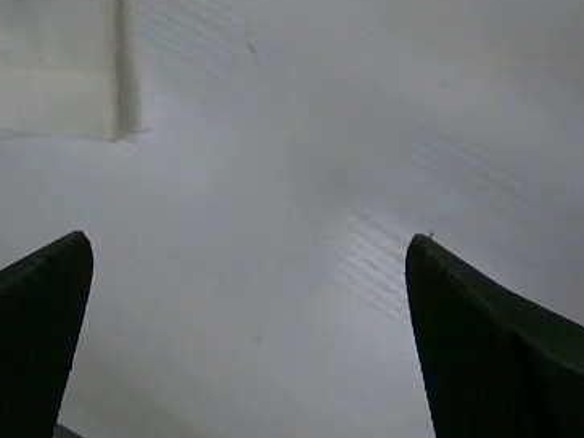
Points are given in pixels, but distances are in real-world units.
[INFO] Euclidean pixel (135, 334)–pixel (57, 305): 213 millimetres
[INFO] Euclidean pixel (306, 194)–pixel (119, 421): 175 millimetres
[INFO] Euclidean pixel (66, 437)–pixel (213, 335): 122 millimetres
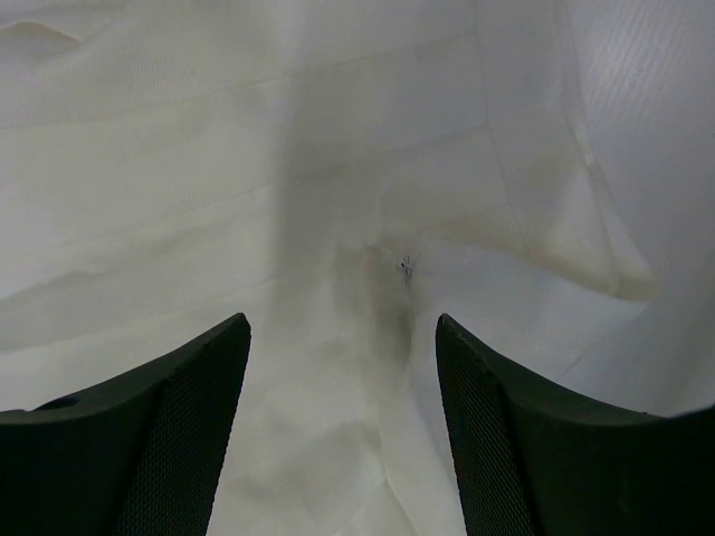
[INFO] Euclidean pixel (680, 112)–pixel (442, 113): 101 millimetres
[INFO] Euclidean pixel (208, 513)–pixel (127, 249): 160 millimetres
[INFO] Euclidean pixel (173, 220)–pixel (240, 94): 70 millimetres
